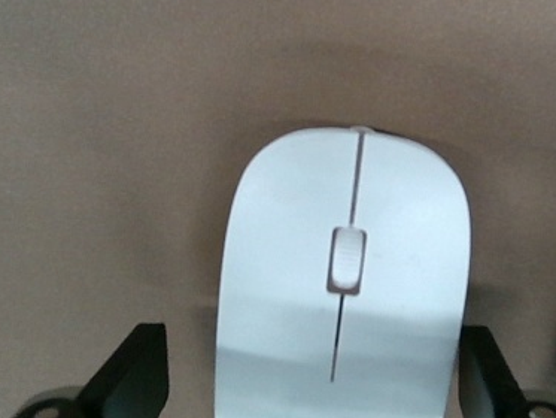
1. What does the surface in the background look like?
It's a plain brownish-grey surface.
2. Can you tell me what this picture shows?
A white computer mouse with a scroll wheel lies on a plain brownish surface, with the black fingers of a gripper visible on either side near the bottom.
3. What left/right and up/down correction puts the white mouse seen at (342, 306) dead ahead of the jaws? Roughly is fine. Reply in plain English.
About 1 cm right and 3 cm up.
